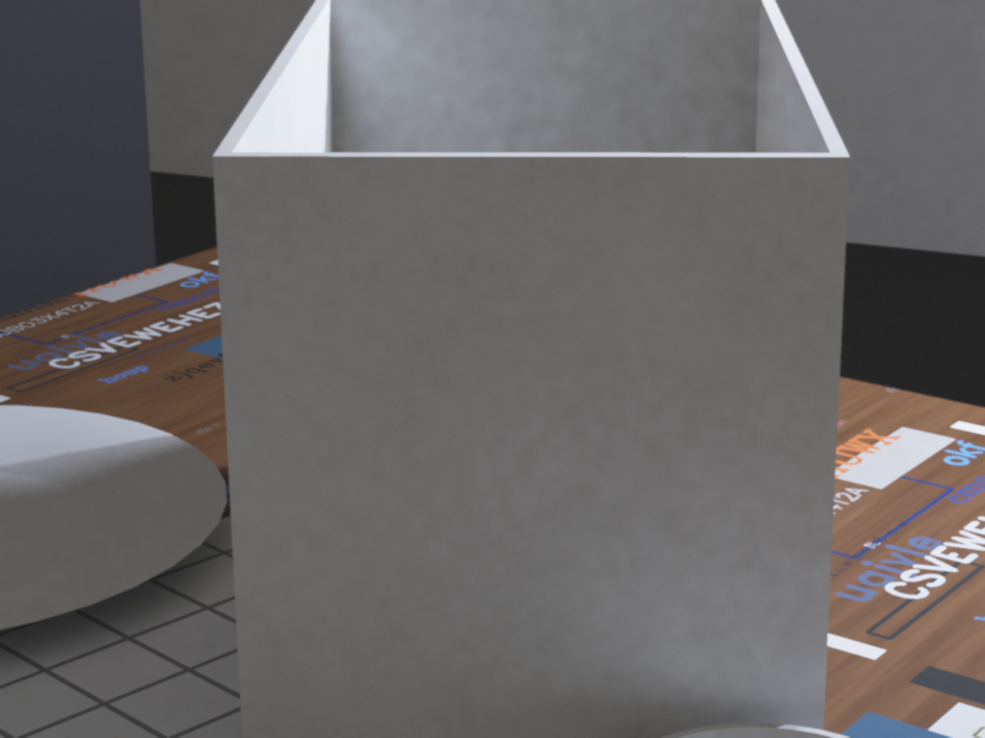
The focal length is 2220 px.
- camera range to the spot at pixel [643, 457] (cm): 72.8
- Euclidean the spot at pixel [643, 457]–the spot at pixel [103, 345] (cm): 56.1
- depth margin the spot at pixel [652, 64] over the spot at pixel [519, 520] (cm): 24.5
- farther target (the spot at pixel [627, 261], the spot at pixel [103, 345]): spot at pixel [103, 345]
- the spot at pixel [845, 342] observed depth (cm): 372.2
